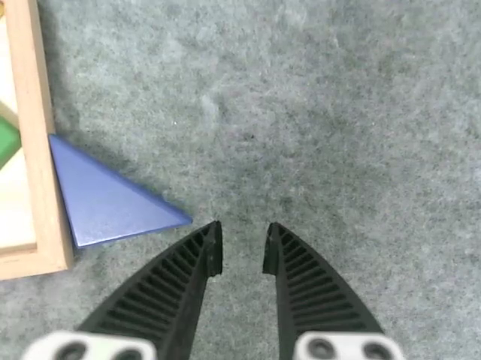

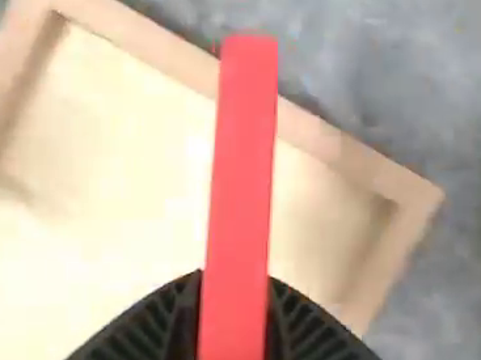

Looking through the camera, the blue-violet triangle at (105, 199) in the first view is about 14.0 centimeters away.
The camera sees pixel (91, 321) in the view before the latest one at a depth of 8.0 centimeters.
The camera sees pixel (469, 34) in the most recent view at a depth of 16.8 centimeters.
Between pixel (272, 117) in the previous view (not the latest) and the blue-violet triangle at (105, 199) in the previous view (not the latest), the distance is 8.0 centimeters.
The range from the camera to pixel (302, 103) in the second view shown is 16.8 centimeters.
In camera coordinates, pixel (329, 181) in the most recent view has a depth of 16.8 centimeters.
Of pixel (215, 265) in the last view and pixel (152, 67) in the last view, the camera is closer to pixel (215, 265) in the last view.
